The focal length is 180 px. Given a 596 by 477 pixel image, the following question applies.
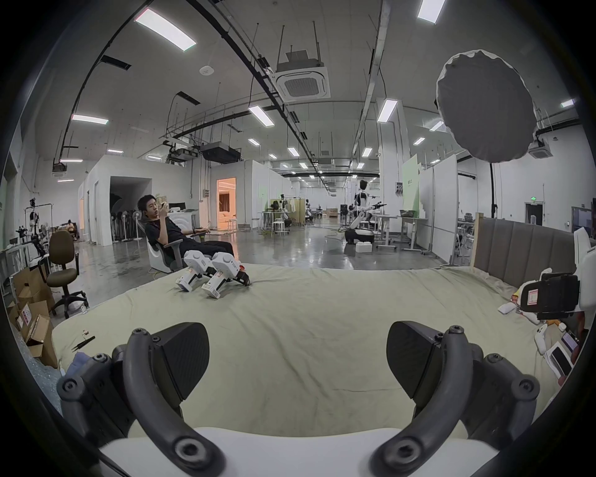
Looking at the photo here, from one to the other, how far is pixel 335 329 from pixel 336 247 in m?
3.540

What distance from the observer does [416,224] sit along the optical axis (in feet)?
11.595

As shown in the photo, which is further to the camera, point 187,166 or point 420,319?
point 187,166

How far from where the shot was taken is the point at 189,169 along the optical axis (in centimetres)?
647.7

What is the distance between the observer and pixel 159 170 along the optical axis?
5224mm

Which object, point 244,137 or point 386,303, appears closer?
point 386,303

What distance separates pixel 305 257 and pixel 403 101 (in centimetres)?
639.1

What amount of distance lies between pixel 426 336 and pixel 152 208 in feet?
6.500

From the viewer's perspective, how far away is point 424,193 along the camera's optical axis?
318.6cm

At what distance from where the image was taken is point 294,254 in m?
3.501

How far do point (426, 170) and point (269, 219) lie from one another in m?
5.466

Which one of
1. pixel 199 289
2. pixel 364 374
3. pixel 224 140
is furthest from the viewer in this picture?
pixel 224 140

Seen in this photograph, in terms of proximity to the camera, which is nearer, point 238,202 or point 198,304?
point 198,304

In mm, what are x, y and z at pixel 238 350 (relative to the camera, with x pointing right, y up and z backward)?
(-155, -290, -381)

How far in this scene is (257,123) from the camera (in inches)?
232.95

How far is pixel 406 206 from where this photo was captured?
145.24 inches

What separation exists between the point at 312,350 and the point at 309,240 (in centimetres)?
442.8

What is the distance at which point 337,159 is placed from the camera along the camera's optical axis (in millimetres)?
7298

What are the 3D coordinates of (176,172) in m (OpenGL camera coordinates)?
(-5.180, 2.832, -5.951)

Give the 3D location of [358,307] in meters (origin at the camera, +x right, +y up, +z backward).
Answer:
(0.224, -0.255, -0.600)

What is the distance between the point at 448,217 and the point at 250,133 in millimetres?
7475

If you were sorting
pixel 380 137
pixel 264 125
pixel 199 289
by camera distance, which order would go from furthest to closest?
pixel 380 137
pixel 264 125
pixel 199 289

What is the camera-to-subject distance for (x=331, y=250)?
12.120 feet
